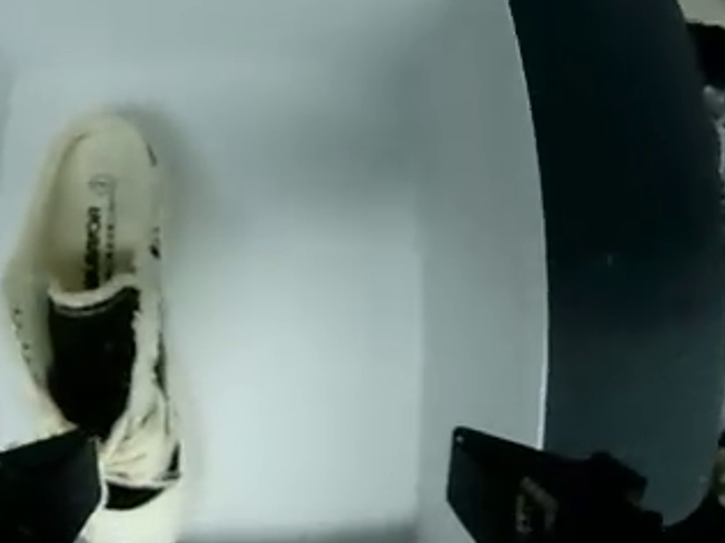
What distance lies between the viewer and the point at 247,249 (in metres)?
0.297

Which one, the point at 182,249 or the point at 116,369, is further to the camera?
the point at 182,249

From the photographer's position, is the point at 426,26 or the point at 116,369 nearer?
the point at 116,369

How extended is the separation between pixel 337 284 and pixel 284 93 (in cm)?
13.2

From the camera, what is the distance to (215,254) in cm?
29.1

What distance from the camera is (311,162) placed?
311 millimetres

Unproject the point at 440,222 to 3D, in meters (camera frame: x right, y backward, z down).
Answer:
(0.049, -0.297, -0.030)

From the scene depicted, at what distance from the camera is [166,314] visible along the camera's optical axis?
282 mm

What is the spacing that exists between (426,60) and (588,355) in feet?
0.856

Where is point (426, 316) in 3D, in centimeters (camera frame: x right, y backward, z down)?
(4.3, -31.9, 2.9)

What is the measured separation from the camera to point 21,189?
10.10 inches

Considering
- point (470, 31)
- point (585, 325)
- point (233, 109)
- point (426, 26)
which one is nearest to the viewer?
point (470, 31)

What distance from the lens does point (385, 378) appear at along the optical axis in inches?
12.51

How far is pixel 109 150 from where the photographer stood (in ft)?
0.800

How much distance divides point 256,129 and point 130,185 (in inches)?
3.73

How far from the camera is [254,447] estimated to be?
0.957 feet

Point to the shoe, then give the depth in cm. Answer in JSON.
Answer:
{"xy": [100, 327], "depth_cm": 20.2}

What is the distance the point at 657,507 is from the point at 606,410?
0.166m
